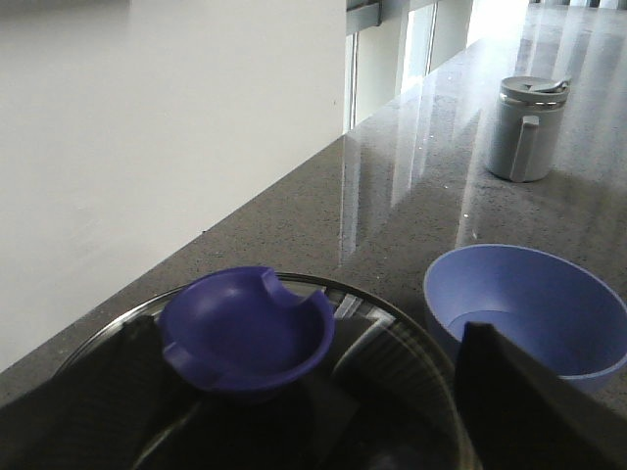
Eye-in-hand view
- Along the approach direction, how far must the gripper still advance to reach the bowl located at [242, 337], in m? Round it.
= 0.05
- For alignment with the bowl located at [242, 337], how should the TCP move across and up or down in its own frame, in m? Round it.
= 0.02 left, 0.03 down
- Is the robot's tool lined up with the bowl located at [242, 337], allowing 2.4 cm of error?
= nope
